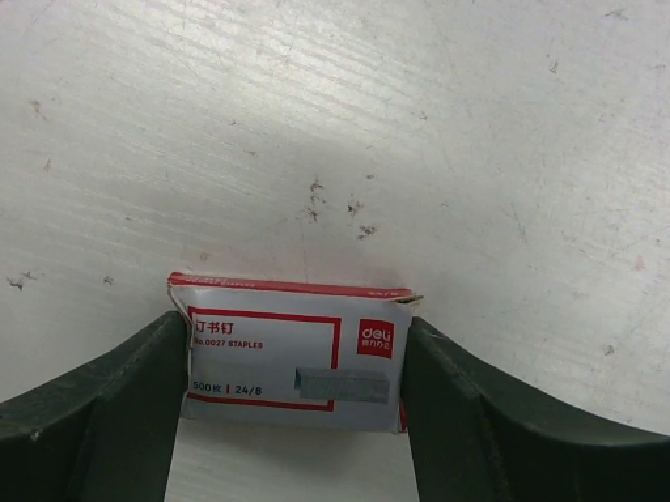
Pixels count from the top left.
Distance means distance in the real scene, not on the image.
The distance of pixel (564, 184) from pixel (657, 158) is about 1.0 inches.
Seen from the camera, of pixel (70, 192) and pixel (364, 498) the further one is pixel (364, 498).
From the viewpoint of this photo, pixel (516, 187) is 5.7 inches away.
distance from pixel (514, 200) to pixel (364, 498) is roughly 4.0 inches
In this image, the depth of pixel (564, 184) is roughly 5.8 inches.
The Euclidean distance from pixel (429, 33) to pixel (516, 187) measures 1.9 inches.
